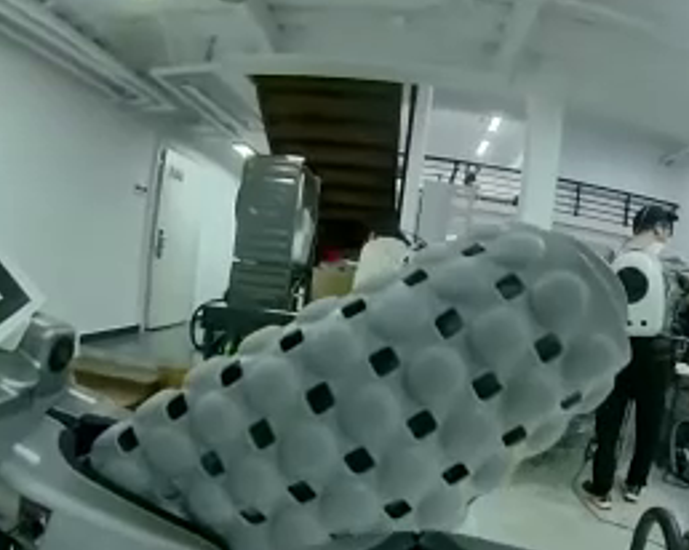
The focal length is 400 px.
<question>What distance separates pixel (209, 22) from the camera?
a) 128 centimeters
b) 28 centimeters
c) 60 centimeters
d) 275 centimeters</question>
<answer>d) 275 centimeters</answer>
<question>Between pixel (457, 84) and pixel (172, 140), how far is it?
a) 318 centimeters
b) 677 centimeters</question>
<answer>a) 318 centimeters</answer>
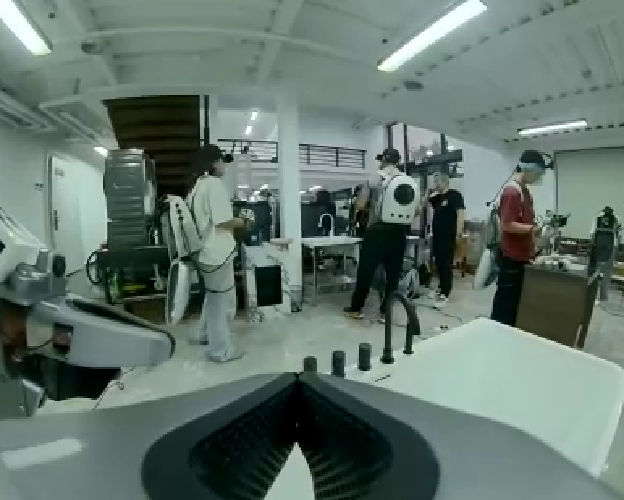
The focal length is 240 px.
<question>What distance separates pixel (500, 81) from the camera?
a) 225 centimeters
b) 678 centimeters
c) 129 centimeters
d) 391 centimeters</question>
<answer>a) 225 centimeters</answer>
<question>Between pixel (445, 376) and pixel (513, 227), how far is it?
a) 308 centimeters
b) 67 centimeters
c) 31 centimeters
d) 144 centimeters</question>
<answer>d) 144 centimeters</answer>
